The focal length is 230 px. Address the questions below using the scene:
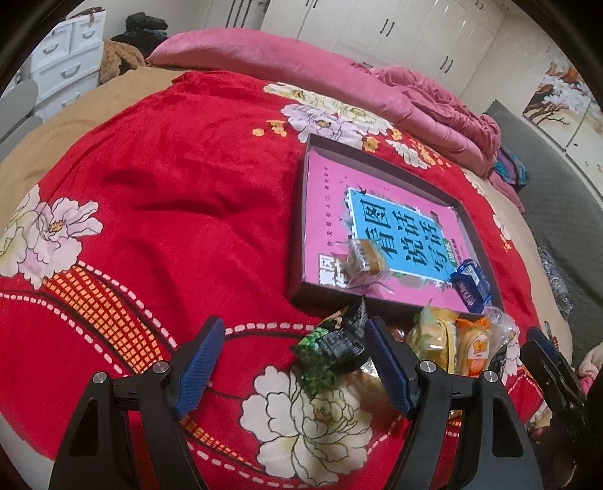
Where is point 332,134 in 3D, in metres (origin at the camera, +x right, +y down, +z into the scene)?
(0.060, -0.211, 0.354)

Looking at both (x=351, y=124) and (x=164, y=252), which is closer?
(x=164, y=252)

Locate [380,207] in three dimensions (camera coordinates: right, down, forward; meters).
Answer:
(0.108, -0.066, 0.285)

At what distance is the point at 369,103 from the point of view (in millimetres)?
516

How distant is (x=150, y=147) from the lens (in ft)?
0.687

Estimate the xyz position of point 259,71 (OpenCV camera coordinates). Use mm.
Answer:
(-93, -468, 438)

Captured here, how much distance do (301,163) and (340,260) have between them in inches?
4.84

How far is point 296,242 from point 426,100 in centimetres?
83.3

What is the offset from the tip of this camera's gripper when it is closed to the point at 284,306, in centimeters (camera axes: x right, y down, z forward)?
(-0.9, -0.1, 3.3)

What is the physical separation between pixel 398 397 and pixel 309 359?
72mm

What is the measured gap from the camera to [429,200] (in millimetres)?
347

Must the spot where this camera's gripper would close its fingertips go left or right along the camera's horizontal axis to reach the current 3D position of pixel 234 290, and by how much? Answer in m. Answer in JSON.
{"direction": "left", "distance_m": 0.043}

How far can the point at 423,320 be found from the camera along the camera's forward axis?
0.159 metres

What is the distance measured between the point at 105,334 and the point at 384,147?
1.508 ft

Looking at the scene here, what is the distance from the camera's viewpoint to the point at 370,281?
0.191 m

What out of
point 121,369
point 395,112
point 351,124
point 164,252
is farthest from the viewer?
point 395,112

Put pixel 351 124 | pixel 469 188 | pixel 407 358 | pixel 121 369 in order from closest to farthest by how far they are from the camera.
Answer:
1. pixel 407 358
2. pixel 121 369
3. pixel 351 124
4. pixel 469 188

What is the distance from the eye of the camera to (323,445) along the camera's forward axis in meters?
0.117

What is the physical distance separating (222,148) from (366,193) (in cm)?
19.3

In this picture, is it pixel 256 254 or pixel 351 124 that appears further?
pixel 351 124

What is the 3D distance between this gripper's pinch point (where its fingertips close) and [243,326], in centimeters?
3.9

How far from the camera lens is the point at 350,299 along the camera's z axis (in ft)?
0.540

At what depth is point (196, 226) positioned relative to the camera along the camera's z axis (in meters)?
0.190

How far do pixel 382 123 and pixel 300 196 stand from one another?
1.391 ft

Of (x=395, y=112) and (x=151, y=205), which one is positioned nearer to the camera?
(x=151, y=205)

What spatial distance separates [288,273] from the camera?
0.624ft

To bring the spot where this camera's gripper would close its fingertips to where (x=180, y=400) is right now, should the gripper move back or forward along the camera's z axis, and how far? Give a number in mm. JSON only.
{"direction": "back", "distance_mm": 71}
